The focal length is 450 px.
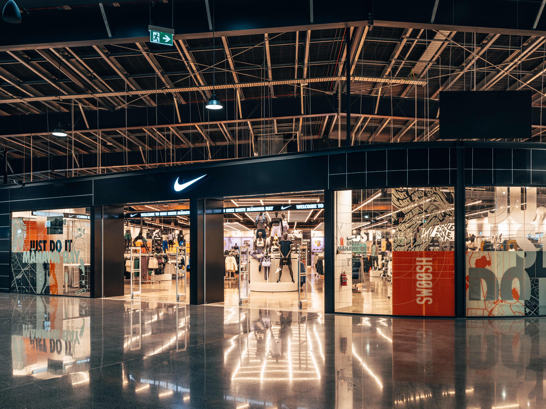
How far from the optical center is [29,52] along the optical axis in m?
11.8

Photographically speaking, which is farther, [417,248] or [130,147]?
[130,147]

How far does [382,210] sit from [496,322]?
10.7 feet

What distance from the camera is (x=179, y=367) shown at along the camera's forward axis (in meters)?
5.75

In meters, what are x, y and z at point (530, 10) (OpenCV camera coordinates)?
(5.16, -3.89, 8.87)

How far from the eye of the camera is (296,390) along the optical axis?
4776mm

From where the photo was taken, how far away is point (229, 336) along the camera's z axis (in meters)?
7.79

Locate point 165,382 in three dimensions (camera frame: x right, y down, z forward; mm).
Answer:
(-1205, 2000, 5099)

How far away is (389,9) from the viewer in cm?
892

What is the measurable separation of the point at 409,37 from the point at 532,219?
5.26 meters

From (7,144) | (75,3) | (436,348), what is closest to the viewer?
(436,348)

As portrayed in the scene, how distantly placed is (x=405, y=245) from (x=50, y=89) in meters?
11.6

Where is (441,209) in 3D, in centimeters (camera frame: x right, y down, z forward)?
(369, 11, 974)

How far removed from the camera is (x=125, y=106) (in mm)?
15303

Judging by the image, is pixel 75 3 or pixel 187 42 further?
pixel 187 42

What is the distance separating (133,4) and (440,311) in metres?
9.15

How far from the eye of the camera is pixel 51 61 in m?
11.8

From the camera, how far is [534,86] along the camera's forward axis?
13891mm

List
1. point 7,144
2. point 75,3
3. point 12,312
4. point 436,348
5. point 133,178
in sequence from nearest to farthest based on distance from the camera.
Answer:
1. point 436,348
2. point 75,3
3. point 12,312
4. point 133,178
5. point 7,144

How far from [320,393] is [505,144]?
7553 millimetres

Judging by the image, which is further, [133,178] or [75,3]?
[133,178]

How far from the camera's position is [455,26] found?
891 cm

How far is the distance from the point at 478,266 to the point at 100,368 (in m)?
7.76
